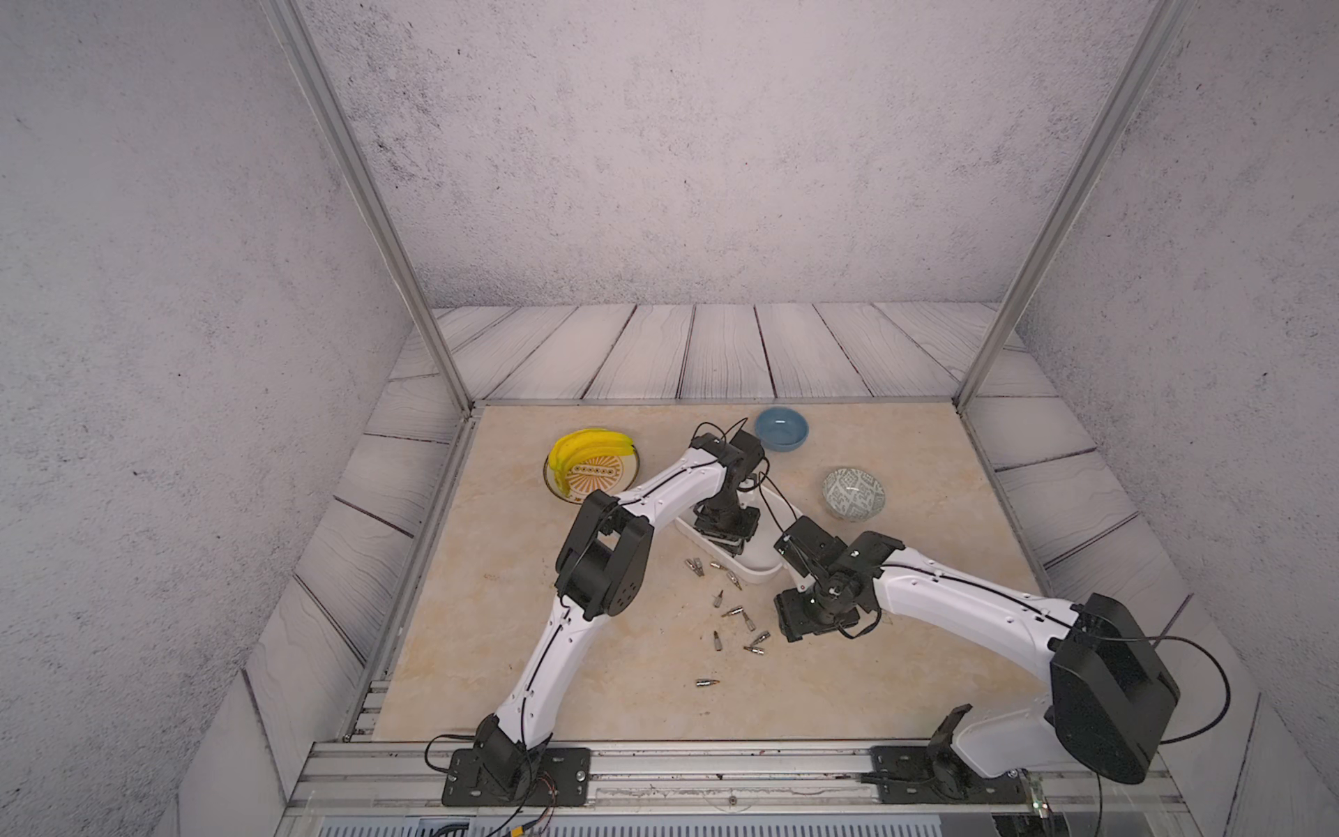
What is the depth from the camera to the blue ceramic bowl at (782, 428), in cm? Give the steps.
Opposite edges: (756, 428), (809, 428)
Actual span ≈ 11.5 cm
Apparent span = 809 - 756 = 53 px
Focal length ≈ 530 px
Distance = focal length · actual span / apparent span = 530 · 11.5 / 53 = 115.0 cm
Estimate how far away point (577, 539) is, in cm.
62.2
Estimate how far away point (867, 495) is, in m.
1.03
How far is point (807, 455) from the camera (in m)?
1.14
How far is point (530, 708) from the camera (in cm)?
63.3
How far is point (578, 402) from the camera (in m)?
1.26
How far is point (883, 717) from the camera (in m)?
0.80
